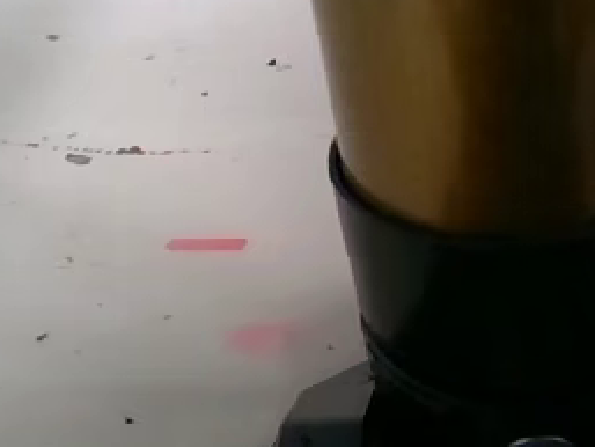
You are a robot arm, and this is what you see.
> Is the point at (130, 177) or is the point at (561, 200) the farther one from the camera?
the point at (130, 177)
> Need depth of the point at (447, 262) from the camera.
6.5 cm
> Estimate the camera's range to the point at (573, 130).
5.9 cm
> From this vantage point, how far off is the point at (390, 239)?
6.8 cm
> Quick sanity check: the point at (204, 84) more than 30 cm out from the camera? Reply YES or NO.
NO
